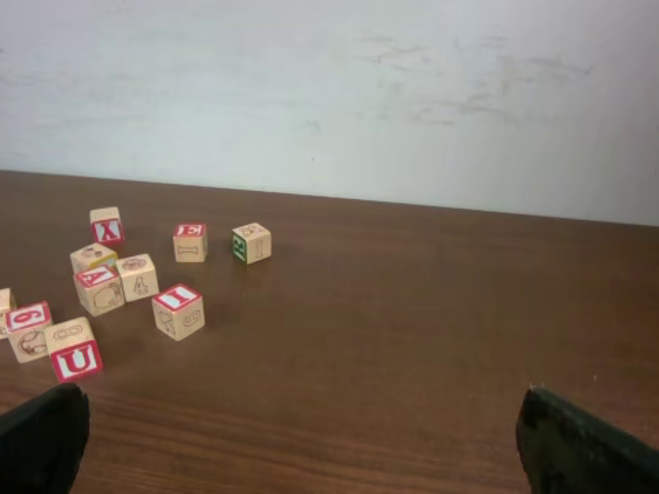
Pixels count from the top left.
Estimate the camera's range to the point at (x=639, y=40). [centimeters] Close to 51.3cm.
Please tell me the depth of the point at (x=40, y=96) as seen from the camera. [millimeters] The camera is 599mm from the point at (x=40, y=96).
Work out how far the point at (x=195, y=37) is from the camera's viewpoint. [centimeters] Looks like 54.7cm.
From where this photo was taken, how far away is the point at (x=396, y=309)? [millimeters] 415mm.
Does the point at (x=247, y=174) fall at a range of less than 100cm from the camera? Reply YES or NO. YES.
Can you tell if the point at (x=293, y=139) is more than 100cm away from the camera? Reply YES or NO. NO.
